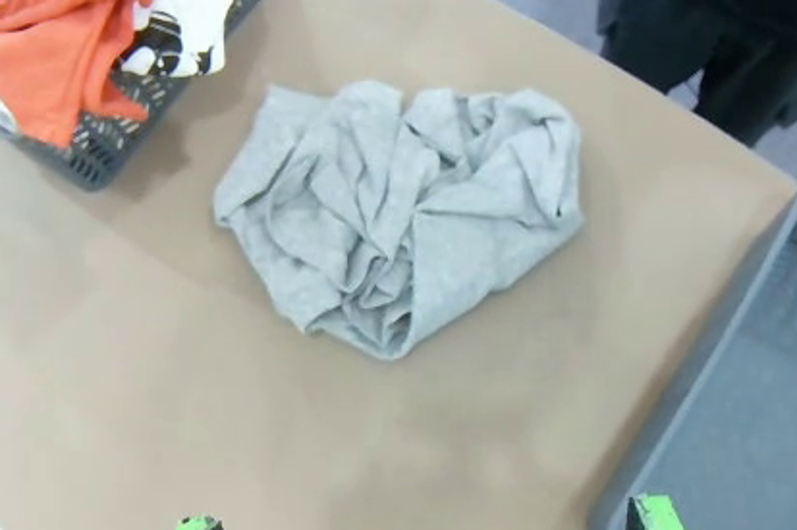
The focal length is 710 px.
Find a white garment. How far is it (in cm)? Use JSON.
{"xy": [178, 39], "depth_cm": 42.0}
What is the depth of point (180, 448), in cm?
48.0
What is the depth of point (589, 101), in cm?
53.4
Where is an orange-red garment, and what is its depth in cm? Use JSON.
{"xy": [45, 33], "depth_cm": 35.6}
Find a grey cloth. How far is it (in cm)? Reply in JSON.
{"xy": [381, 216], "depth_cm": 46.6}
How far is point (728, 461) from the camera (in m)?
0.476
